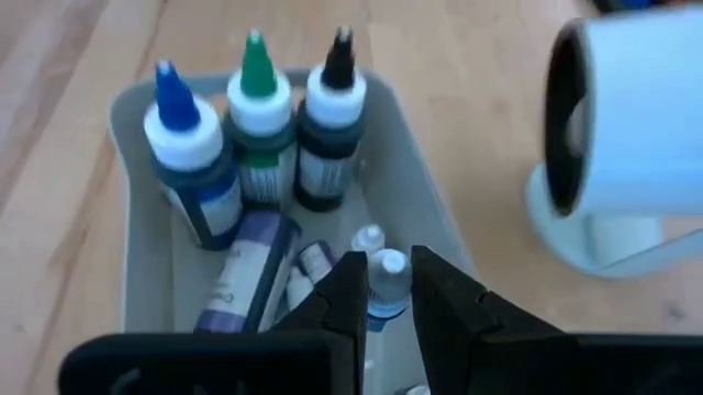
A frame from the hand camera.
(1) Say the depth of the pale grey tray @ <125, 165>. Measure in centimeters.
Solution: ~16.0 cm.
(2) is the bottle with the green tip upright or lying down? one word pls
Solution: Upright
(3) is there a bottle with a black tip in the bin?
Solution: Yes, there's a black-tipped bottle in the bin.
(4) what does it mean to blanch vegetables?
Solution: Boil briefly, then chill in ice water
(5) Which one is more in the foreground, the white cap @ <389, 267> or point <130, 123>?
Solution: The white cap @ <389, 267>.
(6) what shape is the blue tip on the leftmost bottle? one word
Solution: Conical
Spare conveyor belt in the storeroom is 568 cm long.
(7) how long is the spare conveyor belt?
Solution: 568 cm
